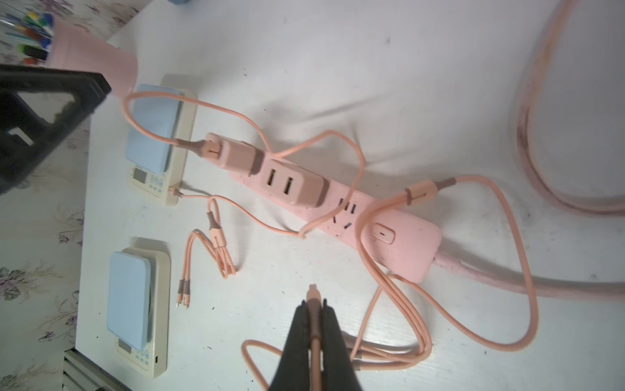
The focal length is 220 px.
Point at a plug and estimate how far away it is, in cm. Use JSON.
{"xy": [291, 183], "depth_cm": 16.9}
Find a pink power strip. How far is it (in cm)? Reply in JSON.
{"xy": [400, 238], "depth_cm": 17.0}
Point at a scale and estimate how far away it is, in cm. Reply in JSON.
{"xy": [137, 311], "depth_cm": 33.1}
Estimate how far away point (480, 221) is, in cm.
16.9
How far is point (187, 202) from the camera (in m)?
0.348
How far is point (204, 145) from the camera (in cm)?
19.2
